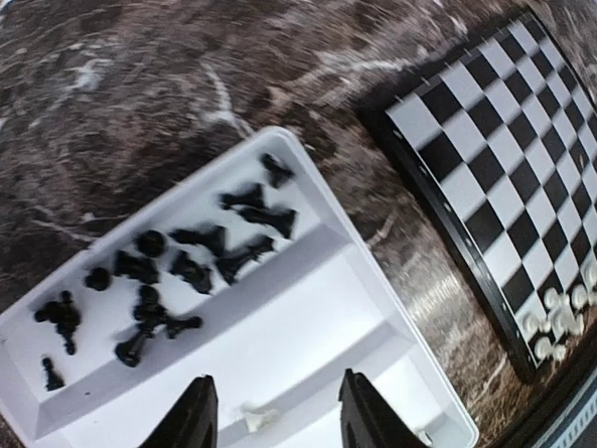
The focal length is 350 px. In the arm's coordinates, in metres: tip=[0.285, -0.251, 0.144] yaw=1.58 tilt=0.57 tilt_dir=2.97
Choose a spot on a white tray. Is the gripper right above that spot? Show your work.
White tray: at (312, 312)
Spot straight below the gripper: (256, 318)
Offset right in the picture ≈ 0.038 m
Offset up in the picture ≈ 0.003 m
Picture right, in the arm's axes = (cos(yaw), sin(yaw)) = (cos(1.58), sin(1.58)) = (-0.009, 1.000)
Picture up, in the arm's axes = (-sin(yaw), cos(yaw)) = (-1.000, -0.009)
Move = offset right × picture right + offset up × picture up = 0.038 × (-0.009, 1.000) + 0.003 × (-1.000, -0.009) = (-0.003, 0.038) m
Target = tip + move = (0.285, -0.251) + (-0.003, 0.038) = (0.282, -0.213) m
Length of the move = √((-0.003)² + 0.038²) = 0.038 m
Lined up (within 0.02 m)? 0.038 ≥ 0.02, so no
